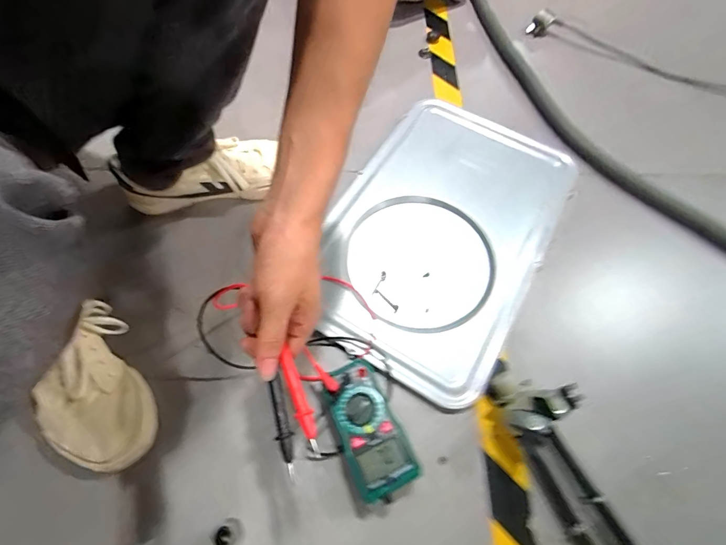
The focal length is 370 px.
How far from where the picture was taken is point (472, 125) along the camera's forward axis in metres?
0.62

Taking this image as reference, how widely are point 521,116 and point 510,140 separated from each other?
0.306 ft

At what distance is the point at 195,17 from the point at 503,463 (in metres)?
0.52

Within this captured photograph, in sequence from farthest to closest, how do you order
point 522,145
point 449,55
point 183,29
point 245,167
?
point 449,55 → point 522,145 → point 245,167 → point 183,29

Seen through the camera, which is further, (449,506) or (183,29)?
(449,506)

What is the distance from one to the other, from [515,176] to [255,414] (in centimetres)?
50.8

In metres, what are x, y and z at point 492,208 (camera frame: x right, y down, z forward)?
(0.201, -0.099, 0.568)

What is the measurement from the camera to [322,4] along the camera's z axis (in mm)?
245

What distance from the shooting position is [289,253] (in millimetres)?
258

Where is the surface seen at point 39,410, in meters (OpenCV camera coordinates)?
(-0.349, 0.149, 0.394)

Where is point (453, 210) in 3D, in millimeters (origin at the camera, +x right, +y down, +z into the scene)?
(135, -92, 545)

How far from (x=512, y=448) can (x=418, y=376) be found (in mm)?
131

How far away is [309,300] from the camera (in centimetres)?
27.6

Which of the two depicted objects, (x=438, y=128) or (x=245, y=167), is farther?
(x=438, y=128)

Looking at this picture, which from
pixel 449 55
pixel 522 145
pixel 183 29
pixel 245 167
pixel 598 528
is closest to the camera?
pixel 183 29

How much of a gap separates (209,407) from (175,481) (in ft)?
0.26

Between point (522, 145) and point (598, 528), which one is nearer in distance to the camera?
point (598, 528)

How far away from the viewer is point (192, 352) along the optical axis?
1.539ft

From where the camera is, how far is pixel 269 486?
401 mm

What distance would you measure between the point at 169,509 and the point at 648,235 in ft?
2.40

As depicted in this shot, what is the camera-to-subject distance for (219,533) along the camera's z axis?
14.68 inches

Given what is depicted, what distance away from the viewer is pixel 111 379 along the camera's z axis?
0.40 m

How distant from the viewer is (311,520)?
390 millimetres
